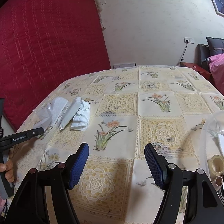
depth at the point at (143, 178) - 0.122 m
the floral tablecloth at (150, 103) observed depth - 0.249 m
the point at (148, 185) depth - 0.111 m
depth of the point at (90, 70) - 1.204 m
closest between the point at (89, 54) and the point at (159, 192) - the point at (159, 192)
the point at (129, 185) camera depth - 0.119 m
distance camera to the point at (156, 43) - 1.283 m
